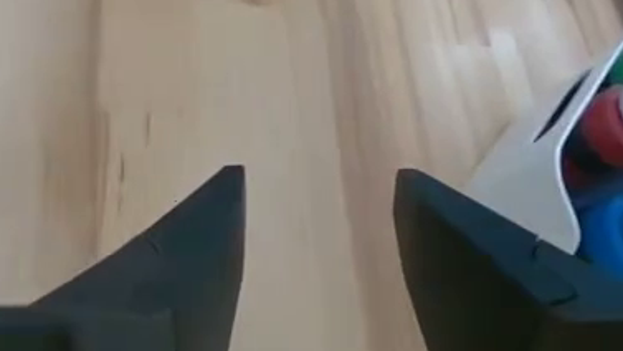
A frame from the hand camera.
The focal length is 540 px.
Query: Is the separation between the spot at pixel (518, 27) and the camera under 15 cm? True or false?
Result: False
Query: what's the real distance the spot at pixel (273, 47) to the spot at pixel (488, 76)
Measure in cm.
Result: It comes to 13.7 cm.
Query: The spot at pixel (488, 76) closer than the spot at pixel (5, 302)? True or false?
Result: False
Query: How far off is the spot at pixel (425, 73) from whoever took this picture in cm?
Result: 30.3 cm or so.
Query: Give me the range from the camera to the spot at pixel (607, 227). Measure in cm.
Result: Its depth is about 20.7 cm.
